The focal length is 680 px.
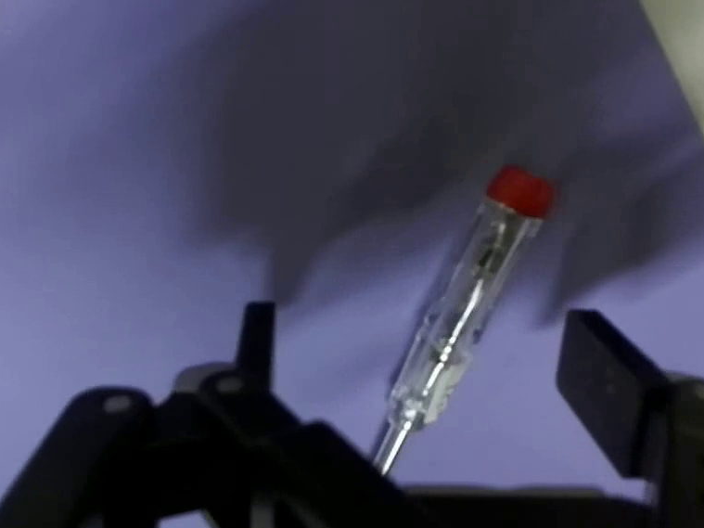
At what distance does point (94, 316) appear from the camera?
0.600 ft

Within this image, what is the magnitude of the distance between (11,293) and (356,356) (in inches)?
3.80

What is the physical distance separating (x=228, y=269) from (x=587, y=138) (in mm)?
98

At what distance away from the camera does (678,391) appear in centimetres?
12.6

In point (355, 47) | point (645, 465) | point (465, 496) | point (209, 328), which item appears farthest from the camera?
point (209, 328)

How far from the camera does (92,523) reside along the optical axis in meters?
0.085

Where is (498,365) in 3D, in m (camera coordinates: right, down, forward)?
(0.041, 0.028, 0.195)

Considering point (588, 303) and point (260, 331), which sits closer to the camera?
point (260, 331)

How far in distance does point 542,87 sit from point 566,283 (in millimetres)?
53

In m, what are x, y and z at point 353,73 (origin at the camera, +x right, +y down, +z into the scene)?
(0.000, -0.047, 0.167)

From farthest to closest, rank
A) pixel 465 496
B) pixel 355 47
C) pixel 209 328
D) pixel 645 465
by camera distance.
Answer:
pixel 209 328 → pixel 355 47 → pixel 645 465 → pixel 465 496

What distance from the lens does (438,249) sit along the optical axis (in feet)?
0.600

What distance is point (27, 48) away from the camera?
0.160 m

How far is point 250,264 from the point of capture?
0.593 ft

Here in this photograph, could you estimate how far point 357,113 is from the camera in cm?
17.0

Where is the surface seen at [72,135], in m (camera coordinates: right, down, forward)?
(-0.070, -0.033, 0.167)

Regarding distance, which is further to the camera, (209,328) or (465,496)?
(209,328)

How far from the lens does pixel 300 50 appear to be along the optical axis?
16.4 centimetres

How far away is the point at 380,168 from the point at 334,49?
1.24 inches

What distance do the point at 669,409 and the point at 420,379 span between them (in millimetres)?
78

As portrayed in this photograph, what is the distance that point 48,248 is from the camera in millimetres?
176

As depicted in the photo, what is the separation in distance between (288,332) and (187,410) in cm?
7.1
